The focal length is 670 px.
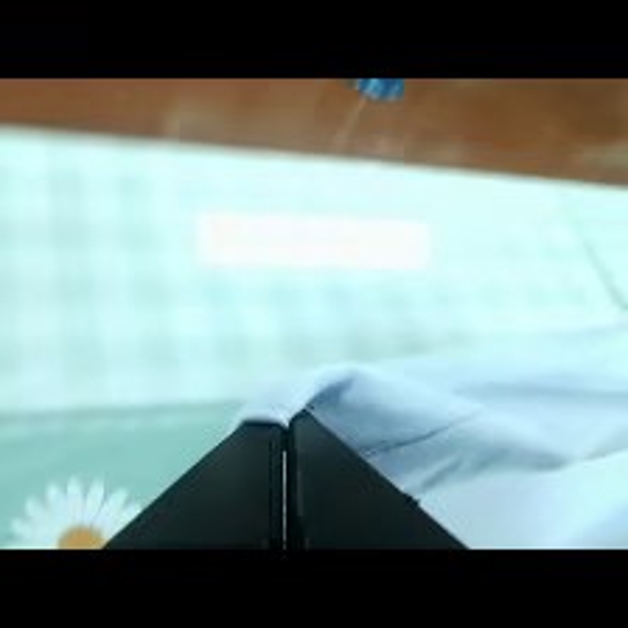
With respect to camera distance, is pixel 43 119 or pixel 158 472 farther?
pixel 43 119

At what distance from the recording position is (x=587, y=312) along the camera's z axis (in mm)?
963

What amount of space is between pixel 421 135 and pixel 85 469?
727 mm

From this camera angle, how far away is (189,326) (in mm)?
715

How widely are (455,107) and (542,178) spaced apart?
0.184 metres

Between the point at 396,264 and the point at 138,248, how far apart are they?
0.333 m

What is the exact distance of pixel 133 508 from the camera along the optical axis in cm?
59.1

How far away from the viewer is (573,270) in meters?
1.003

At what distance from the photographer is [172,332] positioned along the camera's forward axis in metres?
0.704

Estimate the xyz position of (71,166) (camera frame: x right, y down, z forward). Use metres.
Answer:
(-0.257, -0.184, 0.783)

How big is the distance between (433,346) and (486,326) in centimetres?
9.8

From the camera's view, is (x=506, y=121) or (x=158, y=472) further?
(x=506, y=121)

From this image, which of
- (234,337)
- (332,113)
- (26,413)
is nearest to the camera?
(26,413)

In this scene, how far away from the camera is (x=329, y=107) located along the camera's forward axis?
1.003 metres

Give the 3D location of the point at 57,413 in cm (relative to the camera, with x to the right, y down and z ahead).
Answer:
(-21.4, 8.1, 61.2)

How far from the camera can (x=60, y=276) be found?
2.282ft

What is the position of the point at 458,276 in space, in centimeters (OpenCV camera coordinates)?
(22.4, -6.6, 90.9)

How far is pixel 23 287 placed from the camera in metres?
0.673

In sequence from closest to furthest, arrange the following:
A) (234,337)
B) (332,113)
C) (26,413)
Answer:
(26,413) < (234,337) < (332,113)

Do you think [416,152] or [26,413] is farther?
[416,152]

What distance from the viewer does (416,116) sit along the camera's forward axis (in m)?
1.068

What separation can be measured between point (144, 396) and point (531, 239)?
2.114 feet

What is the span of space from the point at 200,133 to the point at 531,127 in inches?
24.23
